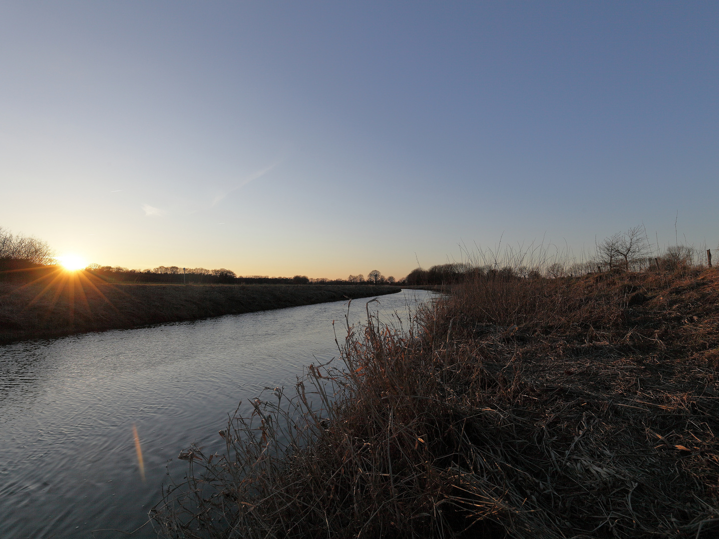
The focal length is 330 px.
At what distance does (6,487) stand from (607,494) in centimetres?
561

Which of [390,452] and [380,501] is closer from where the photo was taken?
[380,501]

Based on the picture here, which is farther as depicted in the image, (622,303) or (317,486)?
(622,303)

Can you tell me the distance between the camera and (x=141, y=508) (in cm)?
322

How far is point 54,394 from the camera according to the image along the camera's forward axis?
641 cm

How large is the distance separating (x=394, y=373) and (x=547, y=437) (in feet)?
4.43

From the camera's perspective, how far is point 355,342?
3.51 m

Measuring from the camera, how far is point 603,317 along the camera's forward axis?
584 centimetres

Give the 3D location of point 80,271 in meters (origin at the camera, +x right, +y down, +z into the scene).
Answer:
(-21.99, 0.24, 26.89)

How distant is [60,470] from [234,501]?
2514 millimetres

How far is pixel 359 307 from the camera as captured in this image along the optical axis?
26.8 m

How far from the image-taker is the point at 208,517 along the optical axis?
107 inches

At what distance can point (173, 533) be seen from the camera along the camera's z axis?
270 cm

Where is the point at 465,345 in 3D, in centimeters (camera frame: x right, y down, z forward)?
(152, 109, 464)

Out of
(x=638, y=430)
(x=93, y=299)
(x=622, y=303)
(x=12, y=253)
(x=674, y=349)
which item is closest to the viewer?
(x=638, y=430)

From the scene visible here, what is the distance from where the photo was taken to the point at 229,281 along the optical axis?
177ft

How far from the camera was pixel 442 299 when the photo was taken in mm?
10154

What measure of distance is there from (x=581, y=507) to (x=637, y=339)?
3.91 m

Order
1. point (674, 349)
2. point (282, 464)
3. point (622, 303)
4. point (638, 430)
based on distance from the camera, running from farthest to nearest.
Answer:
1. point (622, 303)
2. point (674, 349)
3. point (282, 464)
4. point (638, 430)

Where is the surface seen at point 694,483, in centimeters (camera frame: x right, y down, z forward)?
(210, 134, 199)

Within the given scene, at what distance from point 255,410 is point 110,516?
6.22 ft

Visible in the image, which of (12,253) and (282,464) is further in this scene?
(12,253)

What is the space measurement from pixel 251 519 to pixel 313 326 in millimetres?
13020
